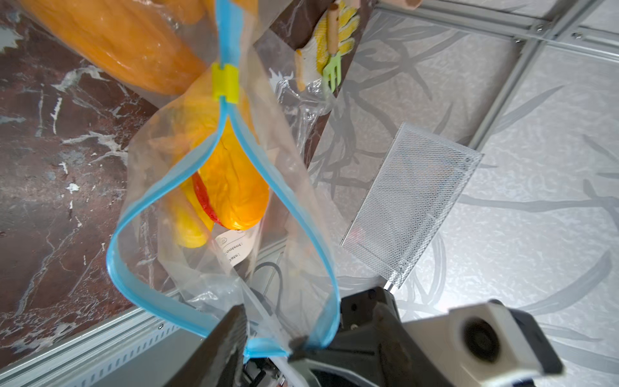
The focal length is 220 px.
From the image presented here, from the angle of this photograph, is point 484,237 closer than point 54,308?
No

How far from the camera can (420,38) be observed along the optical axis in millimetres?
582

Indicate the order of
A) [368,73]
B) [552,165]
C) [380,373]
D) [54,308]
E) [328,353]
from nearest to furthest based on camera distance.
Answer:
[380,373] → [328,353] → [54,308] → [552,165] → [368,73]

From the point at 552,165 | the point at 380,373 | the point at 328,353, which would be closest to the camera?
the point at 380,373

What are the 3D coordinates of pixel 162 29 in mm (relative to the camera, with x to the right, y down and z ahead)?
(-120, -125, 178)

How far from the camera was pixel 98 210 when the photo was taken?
25.6cm

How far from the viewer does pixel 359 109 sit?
2.194ft

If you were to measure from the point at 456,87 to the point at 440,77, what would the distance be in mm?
47

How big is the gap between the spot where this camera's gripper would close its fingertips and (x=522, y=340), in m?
0.118

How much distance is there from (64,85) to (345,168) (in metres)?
0.612

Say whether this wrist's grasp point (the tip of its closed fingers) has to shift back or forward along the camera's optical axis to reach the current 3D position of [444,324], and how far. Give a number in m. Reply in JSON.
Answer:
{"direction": "forward", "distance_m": 0.050}

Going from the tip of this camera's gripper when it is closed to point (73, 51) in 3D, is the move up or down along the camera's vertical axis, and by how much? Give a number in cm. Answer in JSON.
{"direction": "up", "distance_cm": 16.3}

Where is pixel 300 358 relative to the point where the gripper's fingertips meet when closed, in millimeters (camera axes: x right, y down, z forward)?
(-5, 39, 29)

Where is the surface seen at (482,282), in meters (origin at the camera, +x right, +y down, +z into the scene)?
(0.452, 0.218, 0.561)

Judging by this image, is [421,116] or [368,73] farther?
[368,73]

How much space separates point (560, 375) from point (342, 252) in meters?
0.622

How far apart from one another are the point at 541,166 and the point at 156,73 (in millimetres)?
734

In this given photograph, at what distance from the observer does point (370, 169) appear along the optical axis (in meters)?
0.668

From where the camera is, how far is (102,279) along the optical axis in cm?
29.8

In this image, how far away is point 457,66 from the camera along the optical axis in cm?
55.1

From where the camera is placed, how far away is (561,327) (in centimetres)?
50.0

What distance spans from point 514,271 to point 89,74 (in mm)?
829

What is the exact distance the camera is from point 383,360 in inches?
3.21

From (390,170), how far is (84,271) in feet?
2.116

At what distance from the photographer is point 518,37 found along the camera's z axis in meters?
0.478

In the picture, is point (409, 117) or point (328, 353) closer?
point (328, 353)

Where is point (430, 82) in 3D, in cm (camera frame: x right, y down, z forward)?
(32.7, -27.7, 58.1)
